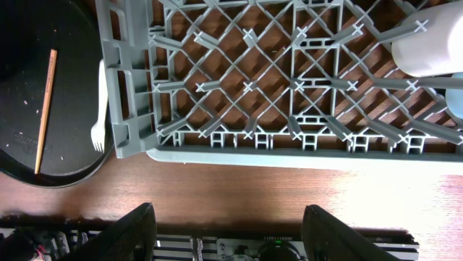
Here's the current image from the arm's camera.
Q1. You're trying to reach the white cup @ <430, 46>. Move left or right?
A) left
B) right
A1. B)

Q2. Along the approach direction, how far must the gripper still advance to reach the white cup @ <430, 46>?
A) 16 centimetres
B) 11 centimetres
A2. A)

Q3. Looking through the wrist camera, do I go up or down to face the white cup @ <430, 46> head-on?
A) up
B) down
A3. A)

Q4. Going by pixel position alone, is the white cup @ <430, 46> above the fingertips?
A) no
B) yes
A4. B)

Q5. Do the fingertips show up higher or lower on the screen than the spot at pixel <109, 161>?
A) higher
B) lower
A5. B)

